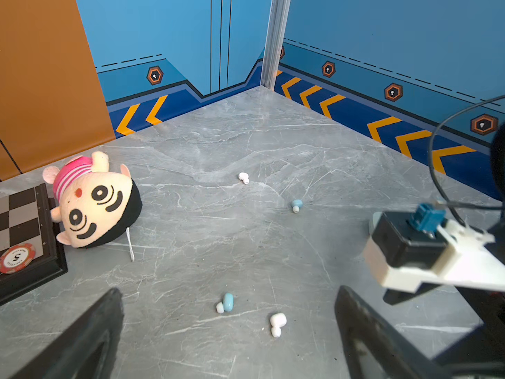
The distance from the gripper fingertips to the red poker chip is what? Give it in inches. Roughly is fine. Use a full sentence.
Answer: From the fingertips, the distance to the red poker chip comes to 14 in.
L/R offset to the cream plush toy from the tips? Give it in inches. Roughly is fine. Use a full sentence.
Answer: Laterally, the cream plush toy lies away from the gripper tips by 7 in to the left.
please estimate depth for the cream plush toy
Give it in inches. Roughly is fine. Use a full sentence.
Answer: In this image, the depth of the cream plush toy is roughly 13 in.
